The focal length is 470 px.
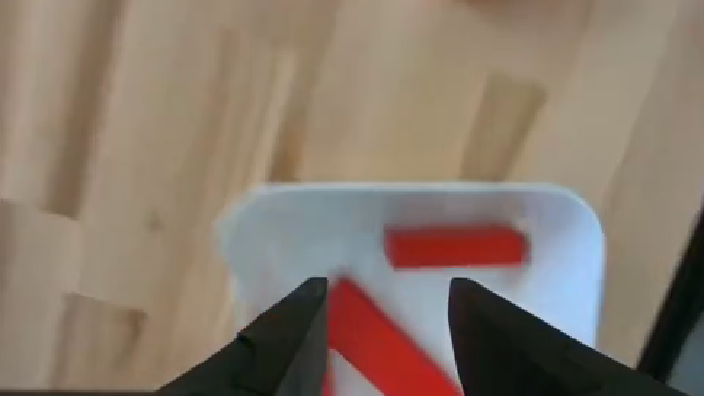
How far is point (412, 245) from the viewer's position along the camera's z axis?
9.22 inches

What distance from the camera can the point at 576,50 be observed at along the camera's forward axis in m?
0.236

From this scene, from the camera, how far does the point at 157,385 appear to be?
0.252m

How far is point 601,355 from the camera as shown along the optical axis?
69 mm

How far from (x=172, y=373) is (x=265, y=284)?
7.3 cm

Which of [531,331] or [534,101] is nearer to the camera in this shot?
[531,331]

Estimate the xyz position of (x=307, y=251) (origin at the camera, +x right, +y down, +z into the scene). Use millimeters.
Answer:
(-23, 28, 244)

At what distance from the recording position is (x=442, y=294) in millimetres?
250

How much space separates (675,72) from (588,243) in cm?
9.7

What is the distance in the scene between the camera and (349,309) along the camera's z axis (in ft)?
0.783

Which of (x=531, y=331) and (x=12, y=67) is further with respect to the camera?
(x=12, y=67)

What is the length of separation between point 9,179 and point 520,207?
10.21 inches

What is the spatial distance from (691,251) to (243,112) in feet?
0.814

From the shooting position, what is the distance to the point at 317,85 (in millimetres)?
234

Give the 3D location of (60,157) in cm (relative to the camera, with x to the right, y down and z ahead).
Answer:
(-14.5, -2.0, 23.4)

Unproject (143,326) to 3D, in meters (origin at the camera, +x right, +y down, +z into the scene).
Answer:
(-0.111, 0.069, 0.247)

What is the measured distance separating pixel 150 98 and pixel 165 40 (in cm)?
2.9

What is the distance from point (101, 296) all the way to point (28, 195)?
2.43 inches

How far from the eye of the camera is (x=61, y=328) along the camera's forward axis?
0.246 m

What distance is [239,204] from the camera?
240 millimetres

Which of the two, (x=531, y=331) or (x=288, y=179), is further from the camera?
(x=288, y=179)
